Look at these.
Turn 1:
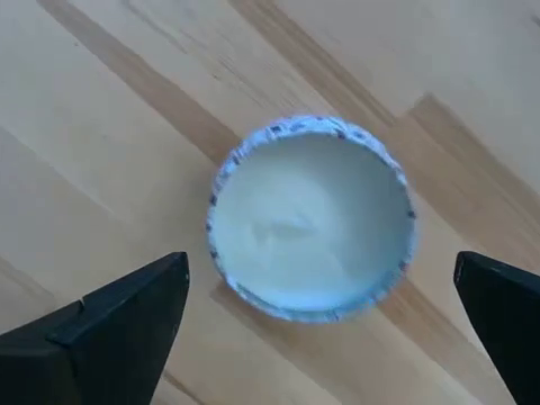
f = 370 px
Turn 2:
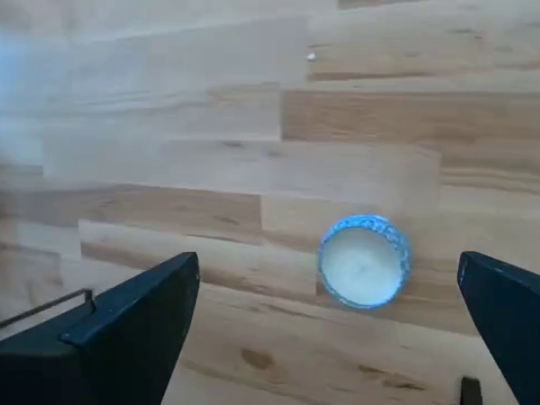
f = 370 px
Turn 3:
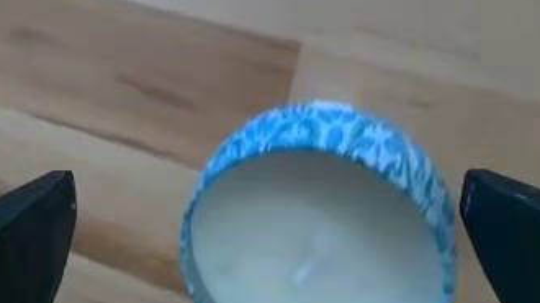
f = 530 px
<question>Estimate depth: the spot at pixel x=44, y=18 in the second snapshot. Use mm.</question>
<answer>385</answer>
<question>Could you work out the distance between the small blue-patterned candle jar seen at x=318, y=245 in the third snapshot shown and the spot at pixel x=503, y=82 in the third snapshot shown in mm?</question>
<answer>61</answer>
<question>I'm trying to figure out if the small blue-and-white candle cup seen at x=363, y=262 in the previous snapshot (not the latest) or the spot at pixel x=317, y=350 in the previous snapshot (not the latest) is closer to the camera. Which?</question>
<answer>small blue-and-white candle cup seen at x=363, y=262 in the previous snapshot (not the latest)</answer>
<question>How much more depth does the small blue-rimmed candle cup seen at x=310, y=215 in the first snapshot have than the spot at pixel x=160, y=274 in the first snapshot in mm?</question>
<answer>22</answer>
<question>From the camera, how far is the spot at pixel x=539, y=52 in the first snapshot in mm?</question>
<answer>114</answer>
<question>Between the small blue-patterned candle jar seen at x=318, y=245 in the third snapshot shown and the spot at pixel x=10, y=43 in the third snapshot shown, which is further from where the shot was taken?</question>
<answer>spot at pixel x=10, y=43 in the third snapshot shown</answer>
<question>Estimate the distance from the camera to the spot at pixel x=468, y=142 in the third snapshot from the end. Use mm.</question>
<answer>124</answer>
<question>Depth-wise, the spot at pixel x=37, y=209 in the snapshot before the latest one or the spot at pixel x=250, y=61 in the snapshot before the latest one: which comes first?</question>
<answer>spot at pixel x=250, y=61 in the snapshot before the latest one</answer>
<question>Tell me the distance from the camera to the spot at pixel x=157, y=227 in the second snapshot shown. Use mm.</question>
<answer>365</answer>
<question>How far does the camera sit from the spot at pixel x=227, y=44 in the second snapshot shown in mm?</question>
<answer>293</answer>
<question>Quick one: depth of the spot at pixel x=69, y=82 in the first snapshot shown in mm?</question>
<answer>132</answer>
